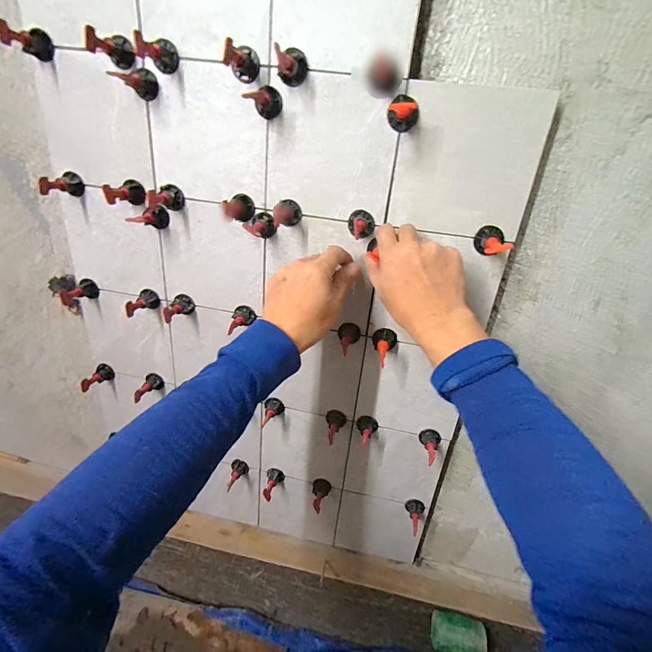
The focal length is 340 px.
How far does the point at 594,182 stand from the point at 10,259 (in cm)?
83.9

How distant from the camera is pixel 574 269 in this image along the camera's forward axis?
16.02 inches

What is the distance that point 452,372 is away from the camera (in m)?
0.30

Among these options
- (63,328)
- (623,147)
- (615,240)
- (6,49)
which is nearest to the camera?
(623,147)

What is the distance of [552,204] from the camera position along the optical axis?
383 millimetres

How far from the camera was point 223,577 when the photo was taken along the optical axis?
82.5 cm

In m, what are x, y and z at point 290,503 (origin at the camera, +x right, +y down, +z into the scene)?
(-0.065, 0.324, 0.640)

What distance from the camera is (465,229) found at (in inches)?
15.56

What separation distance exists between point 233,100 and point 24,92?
11.63 inches

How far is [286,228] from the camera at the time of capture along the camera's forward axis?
433mm

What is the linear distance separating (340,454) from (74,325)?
50.0cm

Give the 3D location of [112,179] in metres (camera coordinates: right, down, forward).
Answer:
(-0.282, -0.194, 0.461)

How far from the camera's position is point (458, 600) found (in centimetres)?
65.1

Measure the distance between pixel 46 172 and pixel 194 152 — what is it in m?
0.24

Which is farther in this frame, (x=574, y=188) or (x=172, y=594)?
(x=172, y=594)

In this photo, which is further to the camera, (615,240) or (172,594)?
(172,594)

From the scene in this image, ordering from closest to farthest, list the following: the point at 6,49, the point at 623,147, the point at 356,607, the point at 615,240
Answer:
the point at 623,147 < the point at 615,240 < the point at 6,49 < the point at 356,607

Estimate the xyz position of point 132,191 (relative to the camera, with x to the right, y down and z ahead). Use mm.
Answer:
(-249, -175, 450)

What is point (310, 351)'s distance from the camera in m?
0.51

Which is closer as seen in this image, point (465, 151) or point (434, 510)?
point (465, 151)

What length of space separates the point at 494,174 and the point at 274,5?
289mm

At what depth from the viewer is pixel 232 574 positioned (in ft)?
2.67

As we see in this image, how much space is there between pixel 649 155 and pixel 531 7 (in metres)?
0.19
